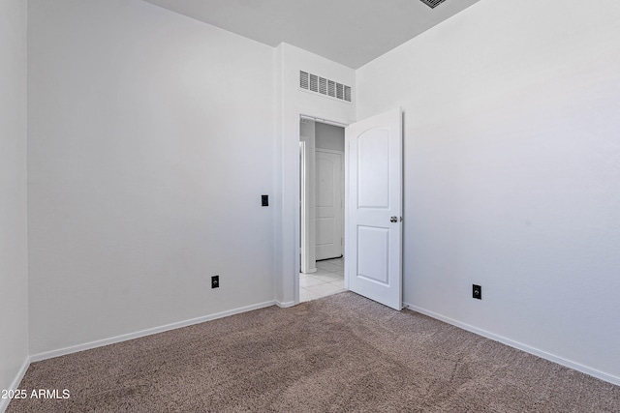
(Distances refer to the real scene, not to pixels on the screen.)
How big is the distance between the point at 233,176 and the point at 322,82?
4.93 feet

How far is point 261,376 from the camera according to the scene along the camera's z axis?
175 centimetres

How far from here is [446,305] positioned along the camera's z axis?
2570 mm

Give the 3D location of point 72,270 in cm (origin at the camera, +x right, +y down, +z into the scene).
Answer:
(-173, 47, 203)

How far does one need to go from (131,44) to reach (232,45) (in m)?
0.88

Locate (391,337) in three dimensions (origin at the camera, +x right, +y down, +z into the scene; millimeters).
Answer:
(670, 1071, 2283)

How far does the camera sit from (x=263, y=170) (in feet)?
9.55

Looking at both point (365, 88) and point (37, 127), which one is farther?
point (365, 88)

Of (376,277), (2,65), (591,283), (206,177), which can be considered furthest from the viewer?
(376,277)

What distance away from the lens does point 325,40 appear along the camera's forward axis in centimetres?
282

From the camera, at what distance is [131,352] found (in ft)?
6.68

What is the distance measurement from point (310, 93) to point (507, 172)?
205 cm

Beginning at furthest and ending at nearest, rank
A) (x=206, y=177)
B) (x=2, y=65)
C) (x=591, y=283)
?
(x=206, y=177), (x=591, y=283), (x=2, y=65)

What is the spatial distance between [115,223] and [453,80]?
3096 mm

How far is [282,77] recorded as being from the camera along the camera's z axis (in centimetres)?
291

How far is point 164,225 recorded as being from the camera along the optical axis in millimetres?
2385

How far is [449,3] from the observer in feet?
7.59

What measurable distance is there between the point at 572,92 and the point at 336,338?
2.41m

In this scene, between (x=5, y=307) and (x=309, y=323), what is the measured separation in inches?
79.1

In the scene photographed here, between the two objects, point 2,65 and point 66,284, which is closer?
point 2,65

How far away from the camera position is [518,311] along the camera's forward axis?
2100 millimetres

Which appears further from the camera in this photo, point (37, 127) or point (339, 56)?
point (339, 56)

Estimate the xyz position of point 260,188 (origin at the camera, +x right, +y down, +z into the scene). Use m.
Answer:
(-0.52, -0.19, 2.89)
